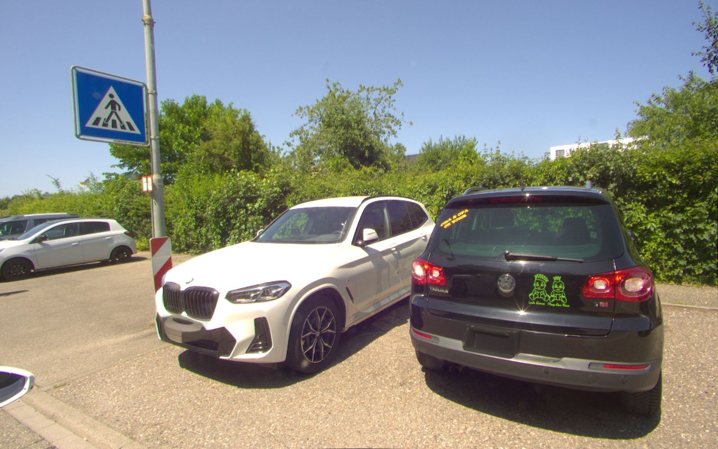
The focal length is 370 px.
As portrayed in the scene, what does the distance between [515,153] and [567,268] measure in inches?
237

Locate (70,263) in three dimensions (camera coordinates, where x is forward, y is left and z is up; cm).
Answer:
(1052, 829, -89)

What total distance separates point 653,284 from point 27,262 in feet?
42.9

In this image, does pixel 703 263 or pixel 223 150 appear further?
pixel 223 150

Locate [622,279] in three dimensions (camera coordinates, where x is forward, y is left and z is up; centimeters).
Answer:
(220, -157, -28)

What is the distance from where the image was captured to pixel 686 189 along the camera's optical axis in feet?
20.4

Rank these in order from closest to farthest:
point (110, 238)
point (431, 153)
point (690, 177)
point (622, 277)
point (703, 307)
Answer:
point (622, 277), point (703, 307), point (690, 177), point (110, 238), point (431, 153)

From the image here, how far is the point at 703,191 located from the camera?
20.0ft

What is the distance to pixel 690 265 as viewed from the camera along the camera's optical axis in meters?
6.21

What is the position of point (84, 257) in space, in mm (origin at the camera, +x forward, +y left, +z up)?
(10815, 8107, -736)

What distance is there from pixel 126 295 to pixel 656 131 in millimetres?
12595

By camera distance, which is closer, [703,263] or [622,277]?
[622,277]

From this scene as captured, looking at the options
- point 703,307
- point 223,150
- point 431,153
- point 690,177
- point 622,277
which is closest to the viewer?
point 622,277

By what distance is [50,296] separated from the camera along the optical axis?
7387 millimetres

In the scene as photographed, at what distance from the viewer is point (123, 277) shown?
9.14 meters

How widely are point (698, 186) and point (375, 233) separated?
18.9ft

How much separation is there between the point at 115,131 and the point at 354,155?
460 inches

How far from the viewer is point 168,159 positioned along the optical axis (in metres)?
26.0

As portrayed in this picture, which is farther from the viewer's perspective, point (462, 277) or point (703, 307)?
point (703, 307)

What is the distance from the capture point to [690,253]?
20.3ft

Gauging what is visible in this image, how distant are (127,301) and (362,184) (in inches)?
226

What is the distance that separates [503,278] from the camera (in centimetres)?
243

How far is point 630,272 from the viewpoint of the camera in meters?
2.19
